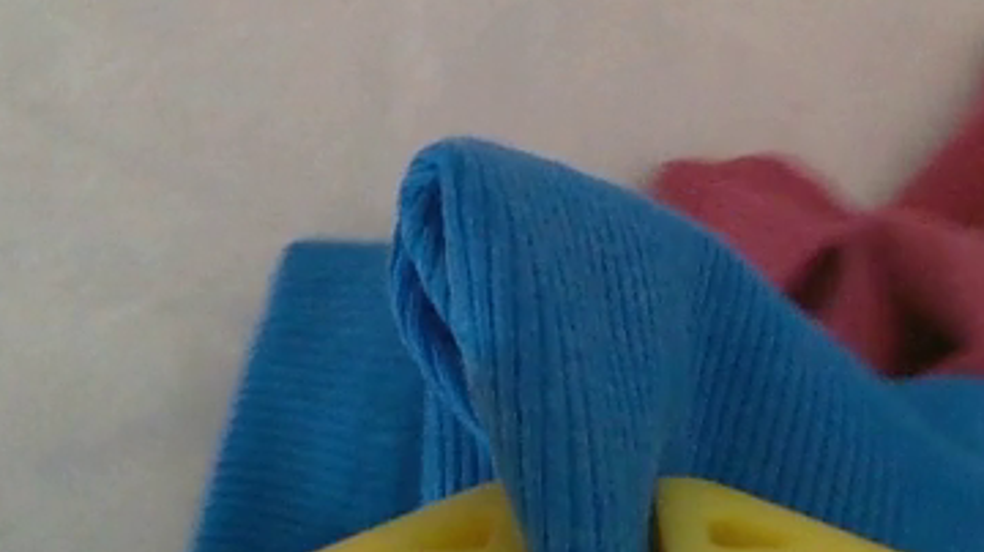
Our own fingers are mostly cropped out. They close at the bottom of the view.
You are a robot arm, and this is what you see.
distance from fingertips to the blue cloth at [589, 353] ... 0.022 m
